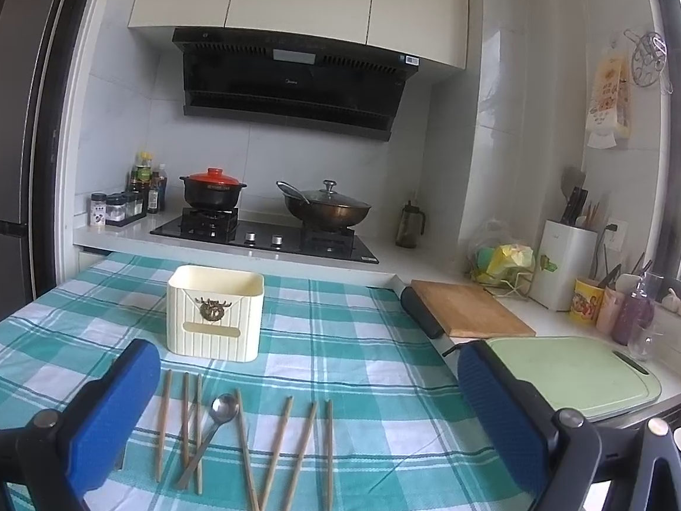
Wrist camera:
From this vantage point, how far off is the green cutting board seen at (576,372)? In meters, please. approx. 0.482 meters
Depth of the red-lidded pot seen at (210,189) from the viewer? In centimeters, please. approx. 123.4 centimeters
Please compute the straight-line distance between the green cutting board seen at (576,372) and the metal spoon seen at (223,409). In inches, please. approx. 23.6 inches
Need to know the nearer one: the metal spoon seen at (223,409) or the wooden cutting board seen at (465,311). the metal spoon
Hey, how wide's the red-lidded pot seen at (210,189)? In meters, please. approx. 0.211 meters
